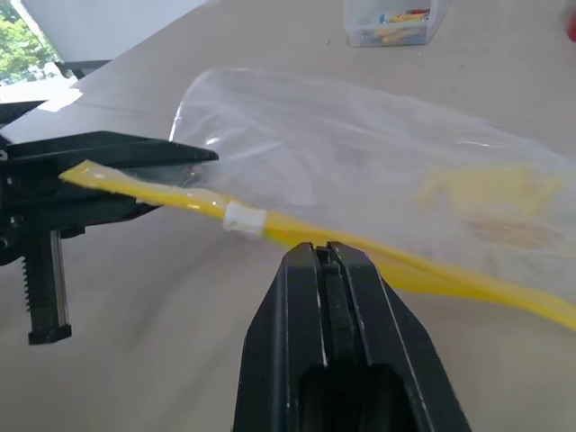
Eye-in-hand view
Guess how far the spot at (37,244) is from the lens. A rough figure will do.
15 centimetres.

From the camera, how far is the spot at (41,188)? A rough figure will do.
15 centimetres.

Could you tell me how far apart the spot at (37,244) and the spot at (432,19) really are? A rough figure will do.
40 centimetres.

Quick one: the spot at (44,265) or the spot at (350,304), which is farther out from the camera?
The spot at (44,265).

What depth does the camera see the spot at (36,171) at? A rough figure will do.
15 centimetres.

